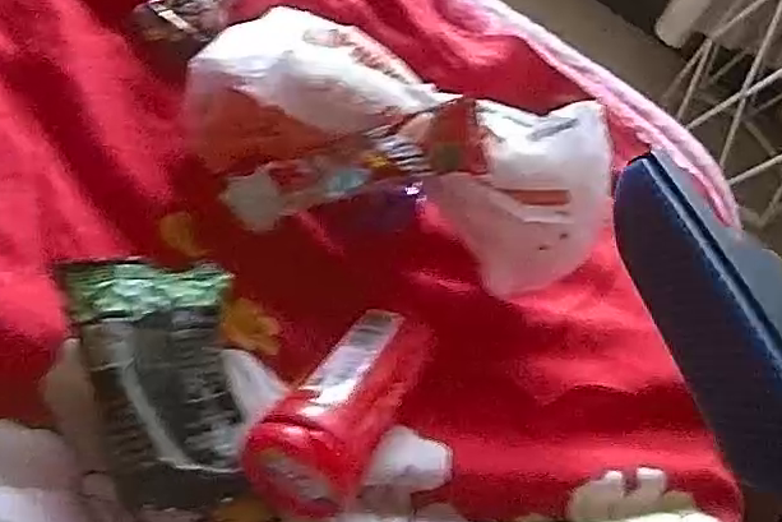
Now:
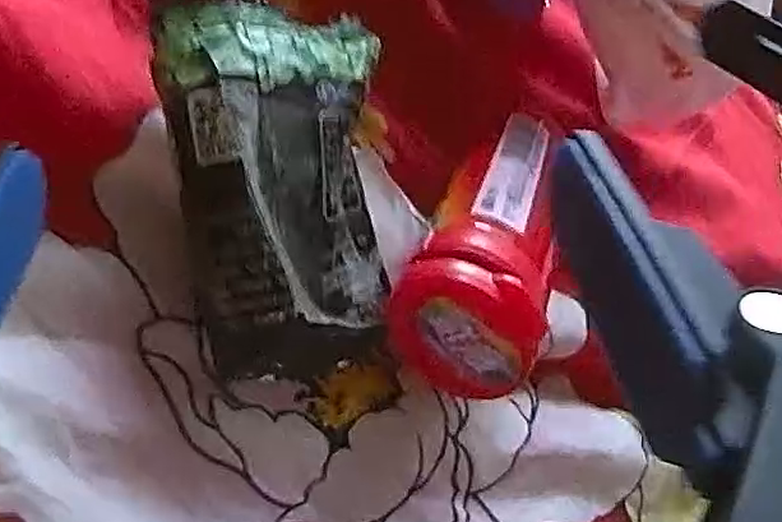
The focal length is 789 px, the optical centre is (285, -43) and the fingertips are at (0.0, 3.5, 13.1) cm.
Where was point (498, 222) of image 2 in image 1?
[321, 395]
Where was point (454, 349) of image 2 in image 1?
[292, 484]
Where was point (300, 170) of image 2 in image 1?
[164, 370]
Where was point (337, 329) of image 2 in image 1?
[207, 474]
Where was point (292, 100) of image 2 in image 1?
[156, 325]
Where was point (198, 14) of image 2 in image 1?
[90, 275]
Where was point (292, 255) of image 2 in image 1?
[164, 426]
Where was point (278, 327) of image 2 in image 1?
[149, 472]
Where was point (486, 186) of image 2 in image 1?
[322, 368]
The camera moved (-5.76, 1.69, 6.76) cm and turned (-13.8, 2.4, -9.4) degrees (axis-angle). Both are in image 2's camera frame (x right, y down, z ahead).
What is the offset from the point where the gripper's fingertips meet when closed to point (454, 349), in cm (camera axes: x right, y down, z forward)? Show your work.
Same point in image 1: (292, 484)
Lens distortion: too large to triangulate
Estimated depth ≈ 13.4 cm
Right of the camera ≈ 3.2 cm
Down from the camera ≈ 7.4 cm
From the fingertips = (right, down, depth) - fingertips = (3.2, 7.4, 13.4) - (0.0, 3.5, 13.1) = (3.2, 3.9, 0.3) cm
Between the fingers? no
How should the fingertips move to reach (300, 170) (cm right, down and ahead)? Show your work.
Same point in image 1: (164, 370)
Lens distortion: too large to triangulate
Estimated depth ≈ 14.0 cm
Right of the camera = (x - centre x) · depth / focal length = (300 - 285) · 14.0 / 789 = 0.3 cm
Down from the camera = (y - centre y) · depth / focal length = (170 - (-43)) · 14.0 / 789 = 3.8 cm
From the fingertips = (right, down, depth) - fingertips = (0.3, 3.8, 14.0) - (0.0, 3.5, 13.1) = (0.3, 0.3, 0.9) cm
Between the fingers? maybe
